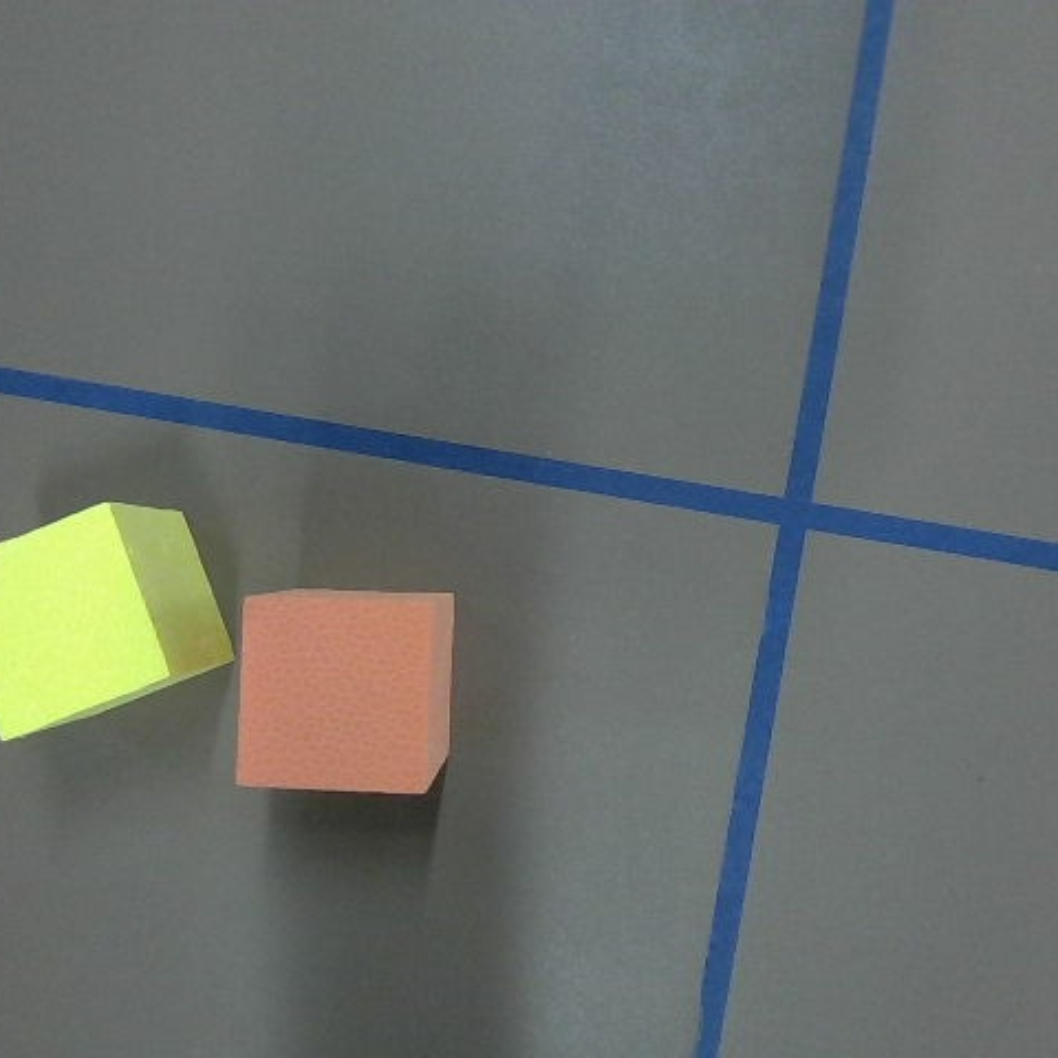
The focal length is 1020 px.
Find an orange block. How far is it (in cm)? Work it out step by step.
Pixel: (344, 671)
Edges: (341, 790), (348, 592)
Size in pixels = √((348 - 341)² + (790 - 592)²) = 198 px
Physical size ≈ 6.2 cm
Distance from the camera = focal length · physical size / size in pixels = 1020 · 6.2 / 198 = 31.9 cm
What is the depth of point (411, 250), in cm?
38.5
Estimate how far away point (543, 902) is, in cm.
37.8
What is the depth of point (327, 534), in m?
0.385
